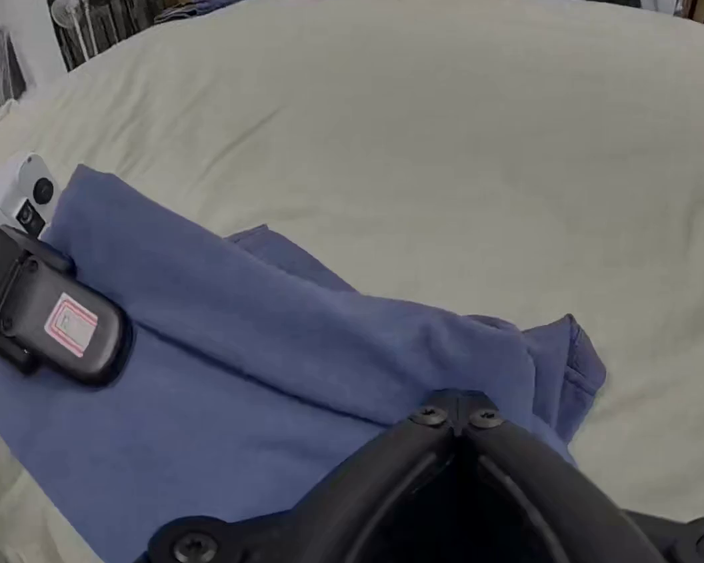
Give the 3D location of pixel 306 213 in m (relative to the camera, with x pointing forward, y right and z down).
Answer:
(0.202, -0.025, -0.035)

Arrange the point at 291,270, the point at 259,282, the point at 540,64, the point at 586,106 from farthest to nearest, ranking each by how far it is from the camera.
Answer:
1. the point at 540,64
2. the point at 586,106
3. the point at 259,282
4. the point at 291,270

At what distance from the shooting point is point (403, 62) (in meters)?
0.334

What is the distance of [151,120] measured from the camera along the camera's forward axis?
345 millimetres

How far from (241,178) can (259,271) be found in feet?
0.233

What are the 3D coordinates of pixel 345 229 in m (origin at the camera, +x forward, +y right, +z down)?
(0.189, -0.004, -0.026)

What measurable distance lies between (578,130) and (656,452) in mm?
214

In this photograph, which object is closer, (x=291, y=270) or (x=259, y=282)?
(x=291, y=270)

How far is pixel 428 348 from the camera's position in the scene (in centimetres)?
17.5

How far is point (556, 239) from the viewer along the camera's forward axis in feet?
0.520

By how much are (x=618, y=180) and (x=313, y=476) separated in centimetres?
22.9

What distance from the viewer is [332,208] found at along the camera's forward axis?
201 millimetres

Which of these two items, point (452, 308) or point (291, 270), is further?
point (291, 270)

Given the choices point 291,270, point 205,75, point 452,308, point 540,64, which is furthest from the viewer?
point 205,75

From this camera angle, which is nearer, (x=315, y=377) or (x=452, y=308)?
(x=452, y=308)

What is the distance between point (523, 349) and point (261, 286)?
5.36 inches

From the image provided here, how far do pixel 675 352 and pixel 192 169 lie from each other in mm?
304

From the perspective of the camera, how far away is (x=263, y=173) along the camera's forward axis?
23.6cm

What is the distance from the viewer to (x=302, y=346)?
0.192 m

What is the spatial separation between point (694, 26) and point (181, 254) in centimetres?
99.2

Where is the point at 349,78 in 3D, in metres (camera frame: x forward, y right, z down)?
(0.320, -0.011, -0.186)

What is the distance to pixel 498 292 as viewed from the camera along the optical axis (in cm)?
14.8

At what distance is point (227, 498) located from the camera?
167 mm
